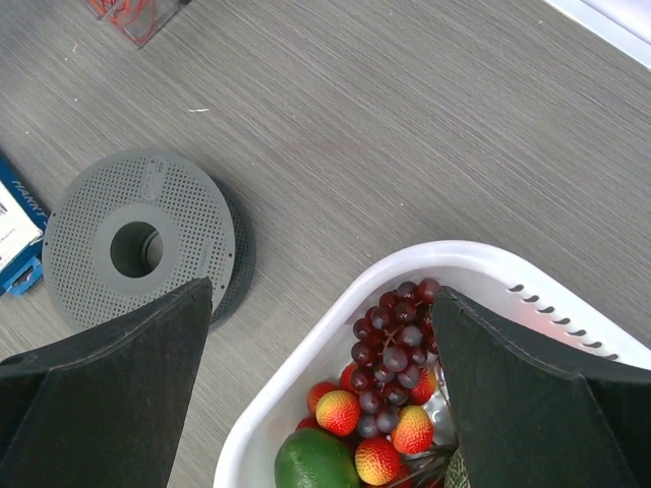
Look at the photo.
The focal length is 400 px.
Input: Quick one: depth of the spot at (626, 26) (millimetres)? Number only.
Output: 413
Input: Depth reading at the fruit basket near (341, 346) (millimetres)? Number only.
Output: 378
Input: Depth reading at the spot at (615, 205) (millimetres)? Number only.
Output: 396
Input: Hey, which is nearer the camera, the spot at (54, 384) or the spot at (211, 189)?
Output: spot at (54, 384)
